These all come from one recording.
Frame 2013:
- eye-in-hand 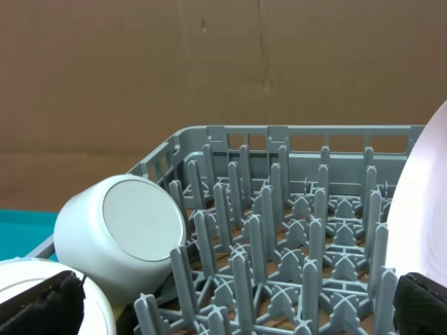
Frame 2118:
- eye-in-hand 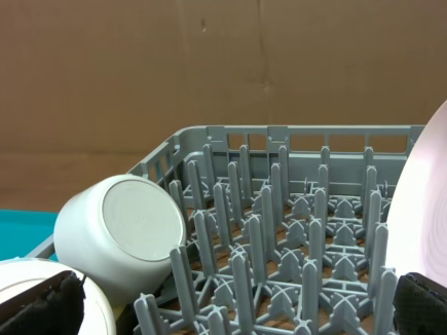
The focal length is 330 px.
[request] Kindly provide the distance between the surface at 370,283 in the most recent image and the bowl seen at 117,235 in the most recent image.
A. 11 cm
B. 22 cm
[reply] B
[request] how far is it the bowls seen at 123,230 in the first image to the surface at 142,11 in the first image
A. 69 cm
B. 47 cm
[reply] B
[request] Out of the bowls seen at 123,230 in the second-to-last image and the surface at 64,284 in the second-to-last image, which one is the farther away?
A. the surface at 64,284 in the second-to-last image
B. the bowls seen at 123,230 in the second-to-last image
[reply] B
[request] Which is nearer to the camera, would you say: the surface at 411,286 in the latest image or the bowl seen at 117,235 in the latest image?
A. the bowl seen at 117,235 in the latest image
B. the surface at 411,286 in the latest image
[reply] B
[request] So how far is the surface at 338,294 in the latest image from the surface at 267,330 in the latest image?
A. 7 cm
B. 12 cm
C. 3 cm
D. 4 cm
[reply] A
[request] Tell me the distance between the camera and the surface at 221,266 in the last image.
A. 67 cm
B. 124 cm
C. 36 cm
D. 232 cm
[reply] C
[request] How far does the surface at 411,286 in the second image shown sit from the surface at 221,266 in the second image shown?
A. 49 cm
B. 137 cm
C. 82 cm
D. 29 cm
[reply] D
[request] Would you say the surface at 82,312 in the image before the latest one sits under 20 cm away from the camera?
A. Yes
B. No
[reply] A
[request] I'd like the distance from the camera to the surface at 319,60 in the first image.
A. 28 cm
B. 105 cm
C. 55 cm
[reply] C
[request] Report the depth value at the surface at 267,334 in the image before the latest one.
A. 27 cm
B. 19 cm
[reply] A
